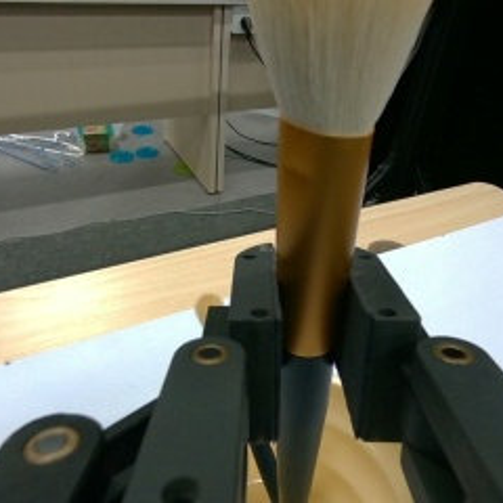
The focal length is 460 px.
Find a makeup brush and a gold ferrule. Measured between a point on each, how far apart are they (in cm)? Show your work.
Makeup brush: at (336, 45), depth ≈ 6.5 cm
Gold ferrule: at (323, 162), depth ≈ 7.7 cm
Difference across the image ≈ 1.5 cm
Depth difference = 7.7 - 6.5 = 1.2 cm
Straight-line distance = sqrt(difference across the image^2 + depth difference^2) = sqrt(1.5^2 + 1.2^2) = 1.9 cm
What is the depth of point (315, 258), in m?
0.087
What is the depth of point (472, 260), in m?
0.434
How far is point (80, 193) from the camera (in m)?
1.723
